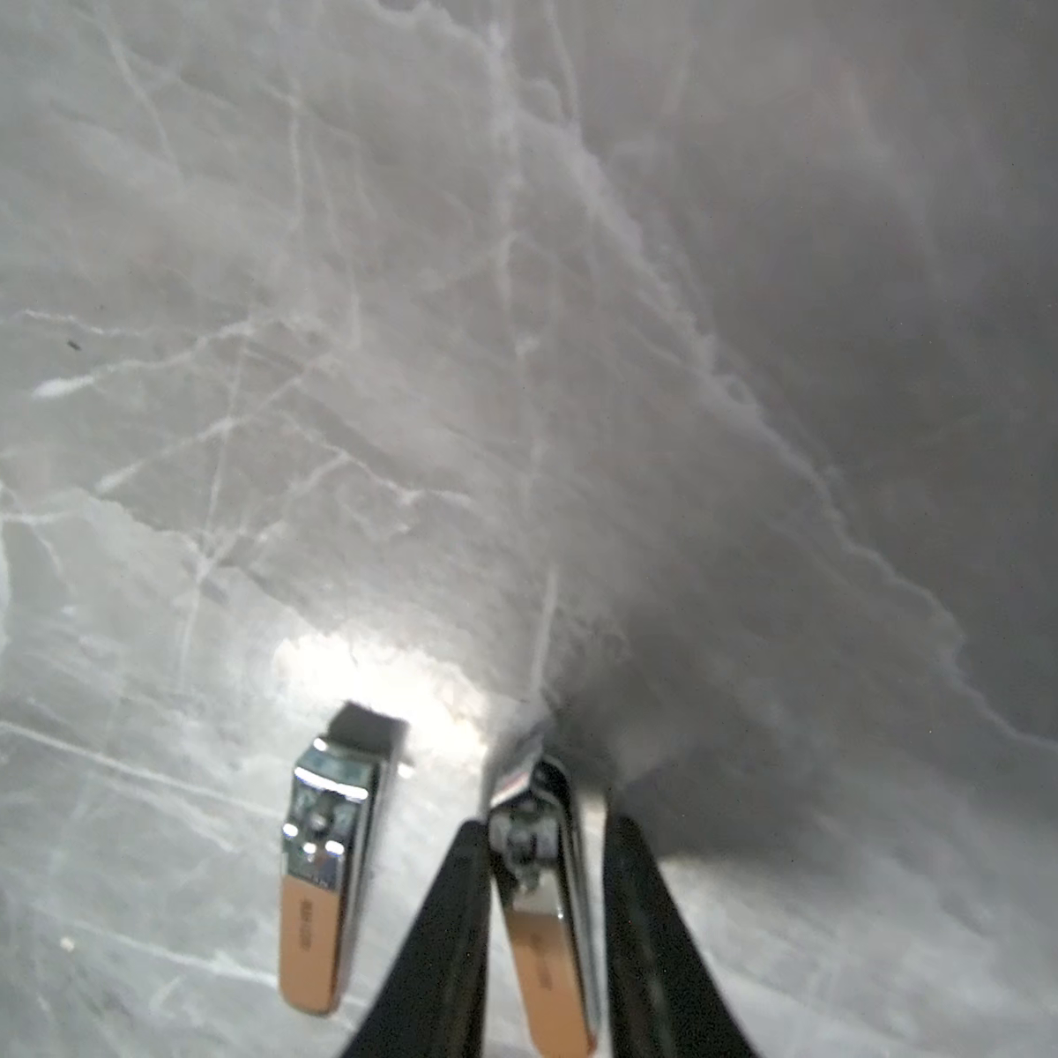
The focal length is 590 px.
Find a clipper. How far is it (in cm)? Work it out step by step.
Pixel: (533, 831)
Endpoints: (501, 907), (586, 897)
Apparent span = sqrt((586 - 501)^2 + (907 - 897)^2) = 86 px
Real span ≈ 1.3 cm
Depth = focal length * real span / apparent span = 590 * 1.3 / 86 = 8.9 cm
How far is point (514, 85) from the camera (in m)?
0.07
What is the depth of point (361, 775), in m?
0.10
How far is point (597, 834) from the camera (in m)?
0.10
